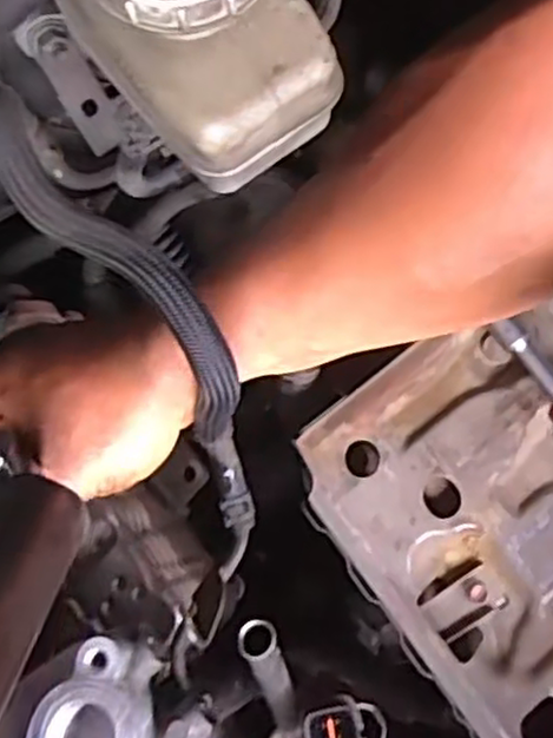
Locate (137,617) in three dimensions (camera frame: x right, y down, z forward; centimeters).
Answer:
(-7.1, 12.4, 45.8)

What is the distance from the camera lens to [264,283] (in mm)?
322

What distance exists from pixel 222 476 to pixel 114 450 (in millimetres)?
84

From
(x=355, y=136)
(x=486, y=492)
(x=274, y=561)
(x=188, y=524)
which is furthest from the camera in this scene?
(x=274, y=561)

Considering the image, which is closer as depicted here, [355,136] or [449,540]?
[355,136]

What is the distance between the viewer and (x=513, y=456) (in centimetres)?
45.8

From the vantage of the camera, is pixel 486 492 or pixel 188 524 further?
pixel 188 524

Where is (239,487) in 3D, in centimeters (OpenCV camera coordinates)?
(-1.7, 5.7, 42.7)

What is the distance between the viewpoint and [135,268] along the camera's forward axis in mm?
286

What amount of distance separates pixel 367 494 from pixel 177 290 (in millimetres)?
212

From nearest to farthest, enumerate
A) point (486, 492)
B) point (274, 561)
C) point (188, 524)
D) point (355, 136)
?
point (355, 136) → point (486, 492) → point (188, 524) → point (274, 561)

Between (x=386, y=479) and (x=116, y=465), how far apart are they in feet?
0.54

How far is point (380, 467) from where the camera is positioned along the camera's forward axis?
460 mm

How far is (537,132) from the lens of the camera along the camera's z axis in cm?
25.7

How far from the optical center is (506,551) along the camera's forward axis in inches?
17.93

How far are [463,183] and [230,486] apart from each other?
0.21 m

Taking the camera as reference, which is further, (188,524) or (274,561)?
(274,561)

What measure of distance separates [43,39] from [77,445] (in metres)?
0.17

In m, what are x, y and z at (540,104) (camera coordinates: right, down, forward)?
(0.088, -0.088, 0.251)

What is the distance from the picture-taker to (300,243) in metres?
0.31

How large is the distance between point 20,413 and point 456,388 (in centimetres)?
23.7

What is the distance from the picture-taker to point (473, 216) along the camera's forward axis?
0.28 meters

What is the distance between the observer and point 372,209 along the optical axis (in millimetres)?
292
